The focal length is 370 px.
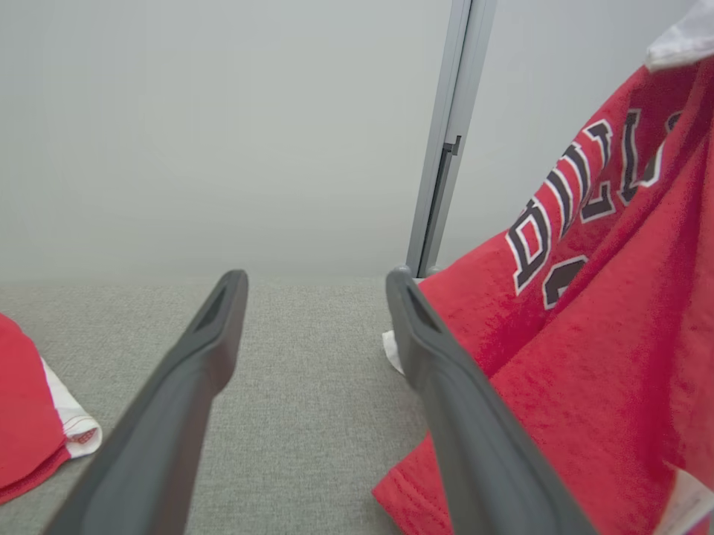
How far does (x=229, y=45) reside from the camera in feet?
1.78

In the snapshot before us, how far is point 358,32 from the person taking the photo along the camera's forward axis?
0.56 m

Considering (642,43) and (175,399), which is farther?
(642,43)

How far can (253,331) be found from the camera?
0.31 meters

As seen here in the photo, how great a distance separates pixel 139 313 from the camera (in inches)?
12.89

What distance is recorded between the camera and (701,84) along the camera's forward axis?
0.544 feet

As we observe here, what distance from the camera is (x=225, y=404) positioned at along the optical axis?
240 mm

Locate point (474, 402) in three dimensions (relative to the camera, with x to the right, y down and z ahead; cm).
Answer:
(2.1, 2.4, 6.8)

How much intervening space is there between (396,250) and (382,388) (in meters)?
0.49

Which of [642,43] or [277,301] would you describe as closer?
[277,301]

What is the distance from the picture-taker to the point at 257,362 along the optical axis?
280mm

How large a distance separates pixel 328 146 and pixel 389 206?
6.34 inches

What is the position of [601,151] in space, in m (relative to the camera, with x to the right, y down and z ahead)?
(0.130, -0.062, 0.201)

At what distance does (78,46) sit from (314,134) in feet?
1.28

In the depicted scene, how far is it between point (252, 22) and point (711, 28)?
560mm

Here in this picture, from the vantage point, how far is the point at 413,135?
25.47 inches

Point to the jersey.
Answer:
(605, 311)

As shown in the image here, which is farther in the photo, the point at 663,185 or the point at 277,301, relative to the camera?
the point at 277,301
